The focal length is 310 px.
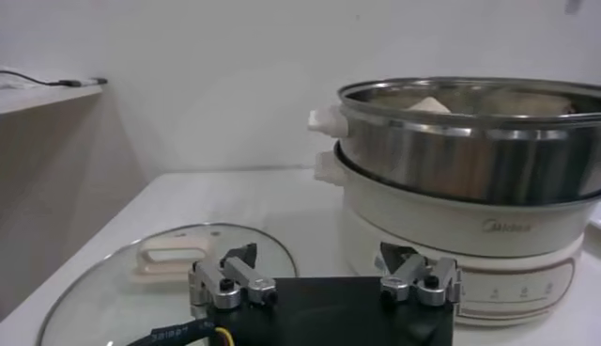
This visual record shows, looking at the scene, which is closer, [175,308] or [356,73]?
[175,308]

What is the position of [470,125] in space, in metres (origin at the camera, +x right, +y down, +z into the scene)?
(0.135, -0.042, 0.246)

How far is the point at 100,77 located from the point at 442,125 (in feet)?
2.445

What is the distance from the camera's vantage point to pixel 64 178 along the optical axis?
0.794 metres

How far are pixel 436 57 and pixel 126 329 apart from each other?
72.5 cm

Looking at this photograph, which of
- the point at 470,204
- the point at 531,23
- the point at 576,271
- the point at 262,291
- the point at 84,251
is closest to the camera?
the point at 262,291

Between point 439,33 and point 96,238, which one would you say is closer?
point 96,238

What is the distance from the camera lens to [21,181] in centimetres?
79.8

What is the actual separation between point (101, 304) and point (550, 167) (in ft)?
1.621

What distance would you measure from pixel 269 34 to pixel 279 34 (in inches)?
0.87

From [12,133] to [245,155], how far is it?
0.567m

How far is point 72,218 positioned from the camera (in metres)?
0.840

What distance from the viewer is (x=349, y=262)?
1.370 feet

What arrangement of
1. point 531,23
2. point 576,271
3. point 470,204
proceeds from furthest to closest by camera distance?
point 531,23 → point 576,271 → point 470,204

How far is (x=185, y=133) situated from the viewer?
74.4 cm

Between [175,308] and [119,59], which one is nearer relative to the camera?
[175,308]

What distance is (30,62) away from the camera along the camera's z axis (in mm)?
687

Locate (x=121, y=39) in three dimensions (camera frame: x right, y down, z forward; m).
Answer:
(-0.388, -0.301, 0.665)

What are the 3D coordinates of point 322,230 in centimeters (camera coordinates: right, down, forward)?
(3.7, 8.8, 51.9)

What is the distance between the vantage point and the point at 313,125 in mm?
357

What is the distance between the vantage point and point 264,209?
1.946 feet

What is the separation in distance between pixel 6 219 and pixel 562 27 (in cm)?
142.9

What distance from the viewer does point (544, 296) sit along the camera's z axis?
0.301 meters
